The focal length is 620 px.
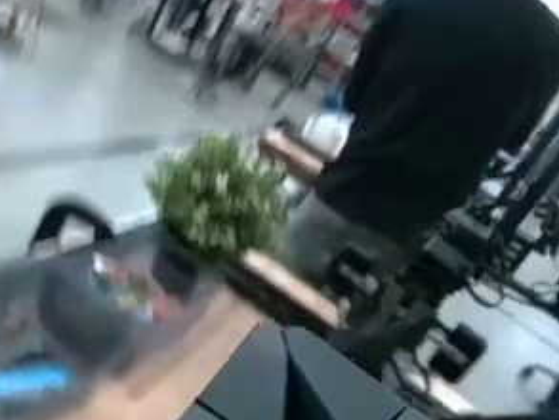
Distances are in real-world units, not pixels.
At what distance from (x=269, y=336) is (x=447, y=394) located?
0.950m

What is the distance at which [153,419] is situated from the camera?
1.975ft

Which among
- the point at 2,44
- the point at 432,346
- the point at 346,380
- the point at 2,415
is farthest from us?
the point at 2,44

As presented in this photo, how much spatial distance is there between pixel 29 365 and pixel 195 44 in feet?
15.122

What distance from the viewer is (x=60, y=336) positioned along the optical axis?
1.969 ft

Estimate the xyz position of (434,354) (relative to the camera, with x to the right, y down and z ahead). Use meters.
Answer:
(0.175, 0.165, 0.711)

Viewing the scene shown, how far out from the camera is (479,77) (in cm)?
124.5

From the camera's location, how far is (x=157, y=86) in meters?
5.098

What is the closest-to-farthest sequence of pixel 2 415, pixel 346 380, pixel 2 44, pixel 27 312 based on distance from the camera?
1. pixel 346 380
2. pixel 2 415
3. pixel 27 312
4. pixel 2 44

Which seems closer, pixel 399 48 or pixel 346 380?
pixel 346 380

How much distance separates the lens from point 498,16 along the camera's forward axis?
1.241 m

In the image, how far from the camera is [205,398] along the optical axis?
7.4 cm

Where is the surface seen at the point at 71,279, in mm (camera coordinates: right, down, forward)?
(-208, 69, 599)

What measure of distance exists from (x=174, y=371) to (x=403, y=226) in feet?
2.483

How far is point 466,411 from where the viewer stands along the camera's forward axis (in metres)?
0.908

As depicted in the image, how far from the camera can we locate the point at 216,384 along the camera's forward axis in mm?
78

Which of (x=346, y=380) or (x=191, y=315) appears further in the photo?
(x=191, y=315)

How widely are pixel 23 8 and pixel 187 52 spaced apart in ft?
4.207

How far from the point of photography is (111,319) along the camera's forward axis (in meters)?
0.582

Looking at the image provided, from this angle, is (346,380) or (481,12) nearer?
(346,380)

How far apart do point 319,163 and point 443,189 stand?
0.966 m

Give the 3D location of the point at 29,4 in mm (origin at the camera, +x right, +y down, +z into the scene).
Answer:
(-1700, -1389, 4157)

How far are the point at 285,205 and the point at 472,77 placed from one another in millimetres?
622
